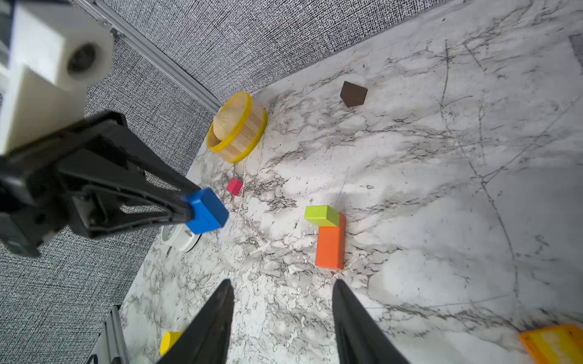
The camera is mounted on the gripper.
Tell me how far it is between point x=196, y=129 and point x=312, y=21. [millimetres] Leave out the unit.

578

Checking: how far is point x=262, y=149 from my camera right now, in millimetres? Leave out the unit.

458

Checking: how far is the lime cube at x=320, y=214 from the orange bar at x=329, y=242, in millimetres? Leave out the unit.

37

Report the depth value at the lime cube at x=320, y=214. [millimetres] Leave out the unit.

226

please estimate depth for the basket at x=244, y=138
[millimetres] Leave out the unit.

465

